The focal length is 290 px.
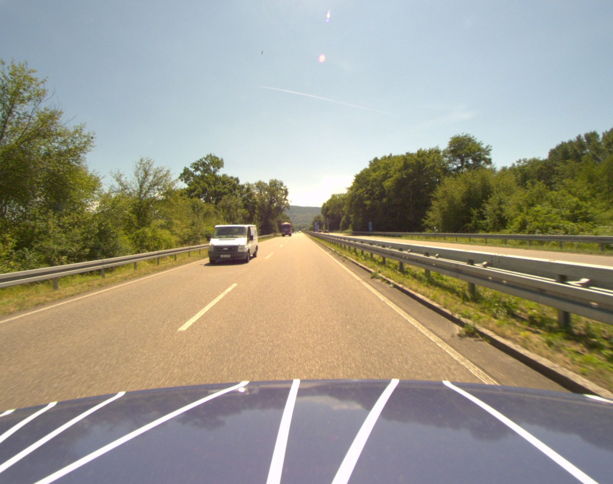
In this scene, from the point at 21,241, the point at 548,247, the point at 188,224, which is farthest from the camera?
the point at 188,224

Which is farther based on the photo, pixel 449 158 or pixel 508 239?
pixel 449 158

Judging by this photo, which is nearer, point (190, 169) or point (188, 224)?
point (188, 224)

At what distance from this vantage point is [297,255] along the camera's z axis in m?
19.2

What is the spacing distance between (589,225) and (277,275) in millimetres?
19094

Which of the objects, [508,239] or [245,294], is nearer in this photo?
[245,294]

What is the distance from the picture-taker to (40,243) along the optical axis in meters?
12.6

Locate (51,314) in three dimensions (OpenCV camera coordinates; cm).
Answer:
(-559, 158, 623)

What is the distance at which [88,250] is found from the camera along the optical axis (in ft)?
41.9

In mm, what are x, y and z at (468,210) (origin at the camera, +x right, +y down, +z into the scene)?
(18807, -3642, 34602)

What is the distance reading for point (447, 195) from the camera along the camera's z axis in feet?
115

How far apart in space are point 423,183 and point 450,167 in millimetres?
4990

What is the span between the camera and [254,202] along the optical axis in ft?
175

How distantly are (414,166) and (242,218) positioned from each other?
96.1 ft

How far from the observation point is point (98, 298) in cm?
779

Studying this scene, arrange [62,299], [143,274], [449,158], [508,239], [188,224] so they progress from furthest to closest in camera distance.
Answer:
[449,158] > [188,224] > [508,239] > [143,274] > [62,299]

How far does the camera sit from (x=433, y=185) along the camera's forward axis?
4538 centimetres

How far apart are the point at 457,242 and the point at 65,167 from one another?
91.1 feet

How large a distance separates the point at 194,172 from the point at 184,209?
38459 millimetres

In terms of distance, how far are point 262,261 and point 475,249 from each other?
43.2 ft

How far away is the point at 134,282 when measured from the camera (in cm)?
1018

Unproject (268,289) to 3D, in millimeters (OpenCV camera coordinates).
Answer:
(-1097, 1359, 8334)

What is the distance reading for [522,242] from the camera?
20.3m
